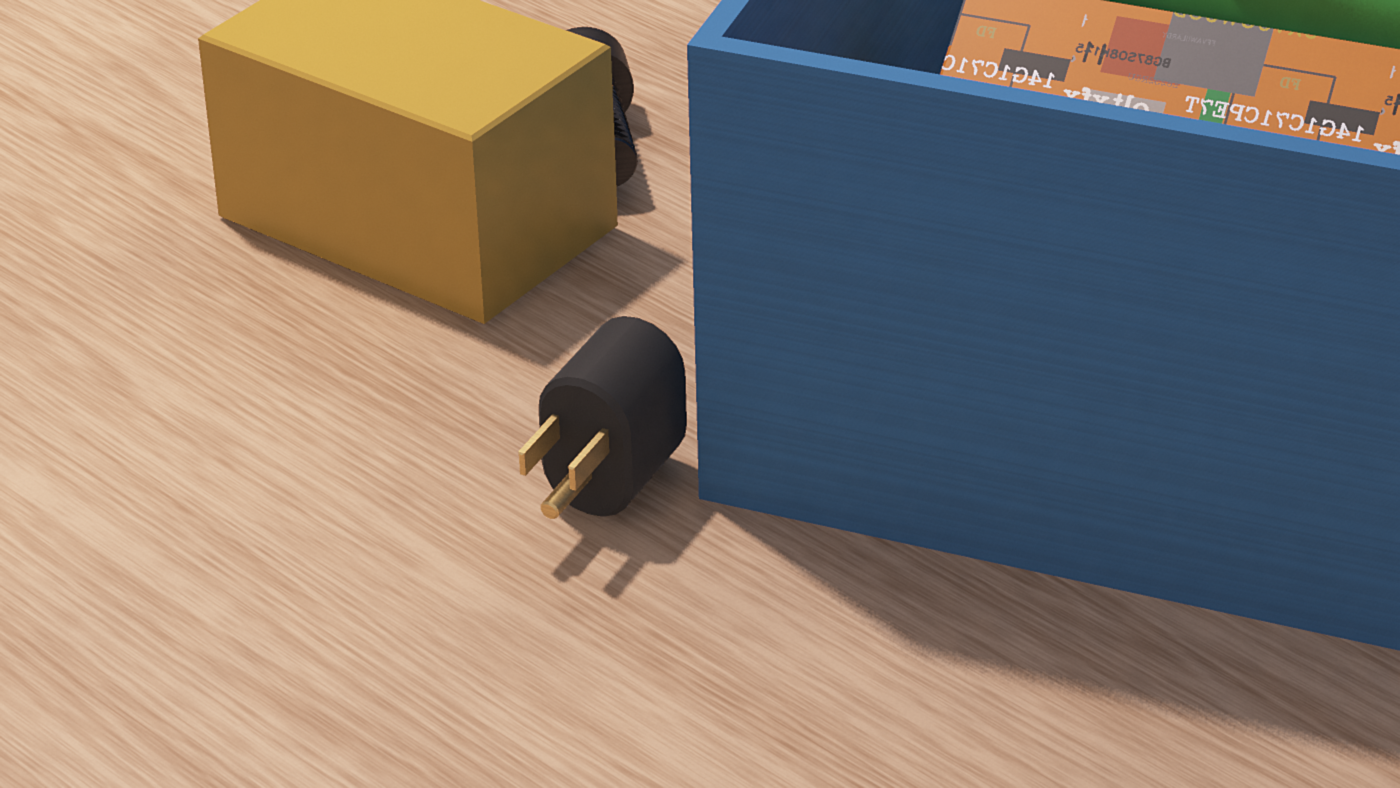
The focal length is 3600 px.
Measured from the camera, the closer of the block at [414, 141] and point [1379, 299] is point [1379, 299].
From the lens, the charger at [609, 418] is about 804mm away.
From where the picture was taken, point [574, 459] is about 796mm away.
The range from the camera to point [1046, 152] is 741mm.
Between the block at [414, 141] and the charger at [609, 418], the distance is 106mm.
